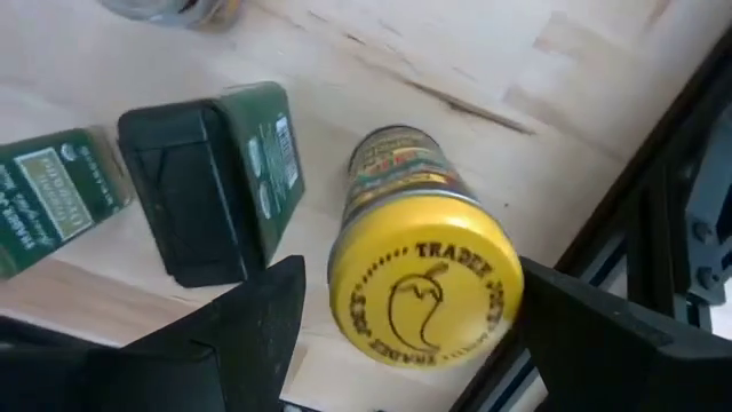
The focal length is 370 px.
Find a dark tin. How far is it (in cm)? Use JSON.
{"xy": [212, 183], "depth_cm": 10.6}
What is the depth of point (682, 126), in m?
0.173
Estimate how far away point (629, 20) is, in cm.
16.8
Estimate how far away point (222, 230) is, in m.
0.112
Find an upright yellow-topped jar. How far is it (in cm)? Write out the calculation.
Position in the image: (426, 280)
Edges: (338, 233), (521, 270)
Span in the image = √((521 - 338)² + (270 - 233)²) = 187 px
Physical span ≈ 4.5 cm
Depth = focal length · physical span / span in the image = 370 · 4.5 / 187 = 8.9 cm
